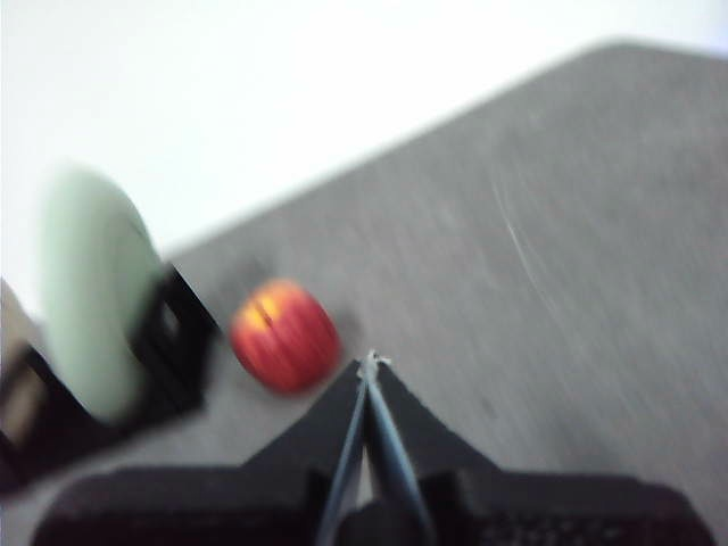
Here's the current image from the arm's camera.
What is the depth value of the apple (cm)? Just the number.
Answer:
35.1
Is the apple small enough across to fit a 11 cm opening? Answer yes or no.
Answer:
yes
